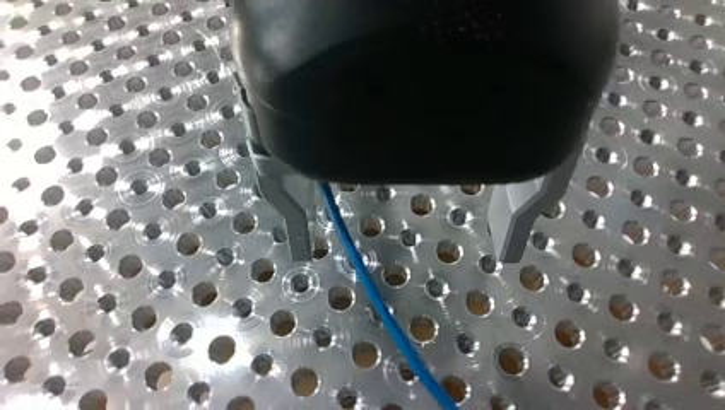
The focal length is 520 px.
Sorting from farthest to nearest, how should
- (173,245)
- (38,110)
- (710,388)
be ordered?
(38,110)
(173,245)
(710,388)

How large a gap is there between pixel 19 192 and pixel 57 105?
4.1 cm

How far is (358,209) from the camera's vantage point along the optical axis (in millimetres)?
185

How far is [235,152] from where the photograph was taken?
0.650 ft

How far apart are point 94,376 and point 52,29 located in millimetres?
161

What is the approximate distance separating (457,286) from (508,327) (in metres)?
0.020

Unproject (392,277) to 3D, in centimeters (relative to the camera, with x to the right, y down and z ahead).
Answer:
(0.8, 1.9, 17.8)

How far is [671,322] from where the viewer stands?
6.46 inches

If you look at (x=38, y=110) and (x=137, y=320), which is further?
(x=38, y=110)

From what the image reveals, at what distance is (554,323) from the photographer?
164 mm

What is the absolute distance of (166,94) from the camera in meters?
0.213

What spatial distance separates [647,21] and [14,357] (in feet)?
0.893

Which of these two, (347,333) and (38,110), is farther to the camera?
(38,110)

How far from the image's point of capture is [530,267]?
6.83 inches

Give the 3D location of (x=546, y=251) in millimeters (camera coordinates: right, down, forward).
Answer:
(60, 10, 175)

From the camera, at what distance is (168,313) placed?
0.555ft

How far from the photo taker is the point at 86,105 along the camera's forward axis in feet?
0.692
